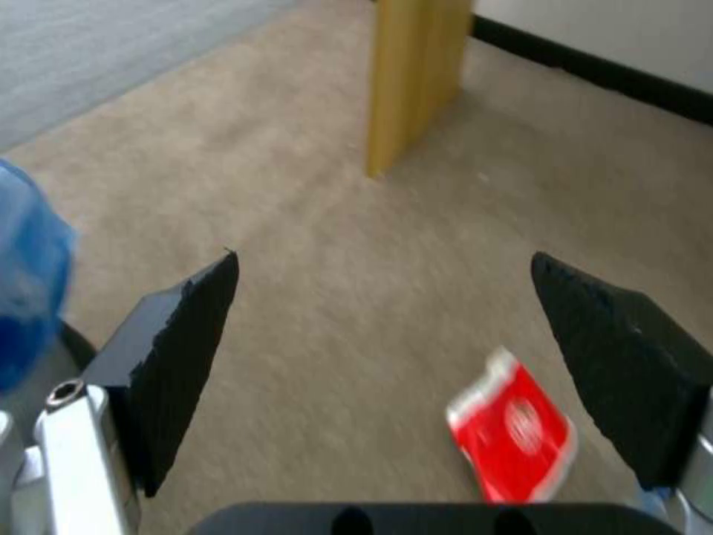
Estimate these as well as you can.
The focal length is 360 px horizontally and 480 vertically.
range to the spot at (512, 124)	78.0 cm.
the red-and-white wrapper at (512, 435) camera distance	35.7 cm.
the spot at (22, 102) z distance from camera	76.0 cm.
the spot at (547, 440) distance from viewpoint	36.3 cm.
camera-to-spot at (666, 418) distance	7.5 cm.
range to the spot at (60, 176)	62.5 cm.
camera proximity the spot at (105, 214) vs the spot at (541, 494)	The spot at (541, 494).
